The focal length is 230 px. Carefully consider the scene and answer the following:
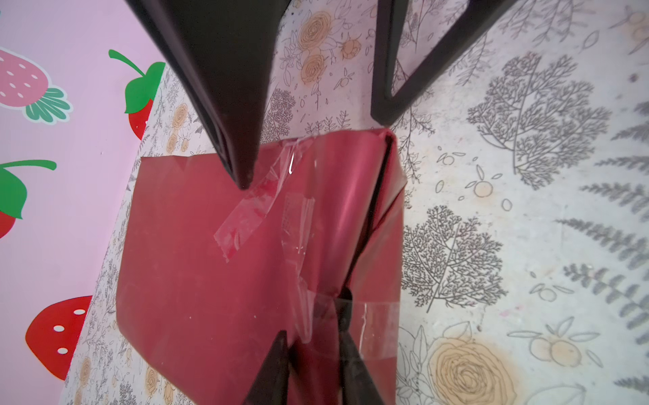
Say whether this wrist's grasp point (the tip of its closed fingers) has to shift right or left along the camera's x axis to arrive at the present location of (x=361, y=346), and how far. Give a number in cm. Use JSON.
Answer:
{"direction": "right", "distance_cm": 1.8}

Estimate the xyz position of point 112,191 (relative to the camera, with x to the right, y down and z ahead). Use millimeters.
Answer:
(-376, -37, 422)

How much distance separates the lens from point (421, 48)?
0.552ft

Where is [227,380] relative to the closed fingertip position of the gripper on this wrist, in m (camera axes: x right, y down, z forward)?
(-0.040, 0.023, 0.013)

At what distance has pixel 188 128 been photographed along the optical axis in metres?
0.328

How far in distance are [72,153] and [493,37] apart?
561 millimetres

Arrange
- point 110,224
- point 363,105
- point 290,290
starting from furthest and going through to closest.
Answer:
point 110,224, point 363,105, point 290,290

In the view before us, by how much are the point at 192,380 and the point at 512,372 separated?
0.539 ft

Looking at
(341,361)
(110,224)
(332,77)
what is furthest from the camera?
(110,224)

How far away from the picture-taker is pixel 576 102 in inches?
4.71

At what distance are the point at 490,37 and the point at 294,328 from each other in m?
0.199

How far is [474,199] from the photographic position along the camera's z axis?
13.5cm

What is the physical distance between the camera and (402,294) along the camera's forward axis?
146 mm

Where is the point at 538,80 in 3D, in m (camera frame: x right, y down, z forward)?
(0.127, -0.071, 0.129)

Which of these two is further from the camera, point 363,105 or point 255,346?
point 363,105

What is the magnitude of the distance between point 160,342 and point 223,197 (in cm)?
9.5

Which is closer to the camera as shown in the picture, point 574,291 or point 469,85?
point 574,291

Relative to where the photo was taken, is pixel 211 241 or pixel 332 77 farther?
pixel 332 77

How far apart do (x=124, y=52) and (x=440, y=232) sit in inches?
21.72

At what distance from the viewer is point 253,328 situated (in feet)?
0.346

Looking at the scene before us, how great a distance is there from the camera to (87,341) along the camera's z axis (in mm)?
383

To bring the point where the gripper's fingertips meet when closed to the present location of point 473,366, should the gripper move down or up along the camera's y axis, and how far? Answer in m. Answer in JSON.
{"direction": "down", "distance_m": 0.027}

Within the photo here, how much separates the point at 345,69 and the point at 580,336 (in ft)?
0.719

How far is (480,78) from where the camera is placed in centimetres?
14.5

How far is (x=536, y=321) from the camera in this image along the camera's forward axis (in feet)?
0.371

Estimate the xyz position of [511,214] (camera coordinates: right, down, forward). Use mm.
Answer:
(108, 1, 125)

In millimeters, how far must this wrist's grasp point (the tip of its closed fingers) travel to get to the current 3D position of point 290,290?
22
